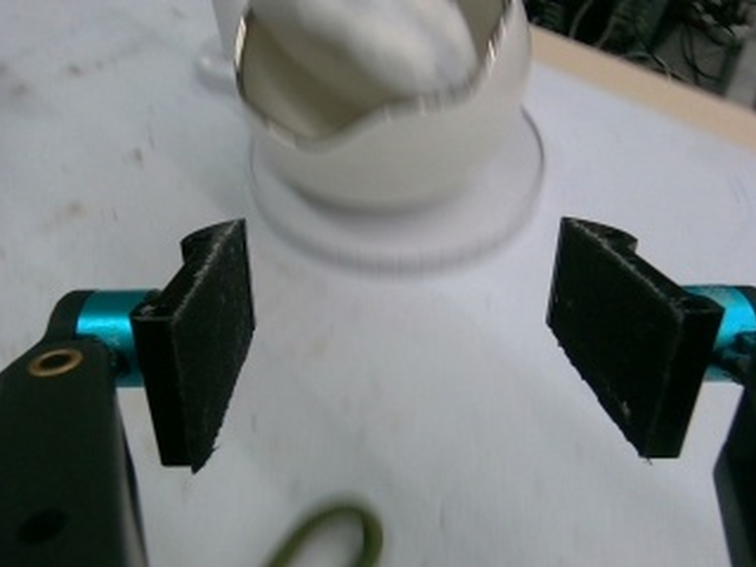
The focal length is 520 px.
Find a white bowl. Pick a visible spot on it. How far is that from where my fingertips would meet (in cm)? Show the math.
Where the fingertips would meet: pixel (401, 313), depth ≈ 11.2 cm
White bowl: pixel (374, 152), depth ≈ 20.2 cm
Forward = object depth - fingertip depth = 20.2 - 11.2 = 9.0 cm
Right of the fingertips ≈ -0.3 cm
Down from the fingertips ≈ -5.8 cm
Straight-line distance = √(forward² + right² + down²) = √(9.0² + (-0.3)² + (-5.8)²) = 10.7 cm
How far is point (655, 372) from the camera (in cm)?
8.0
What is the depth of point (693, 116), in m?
0.337
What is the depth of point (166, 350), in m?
0.074
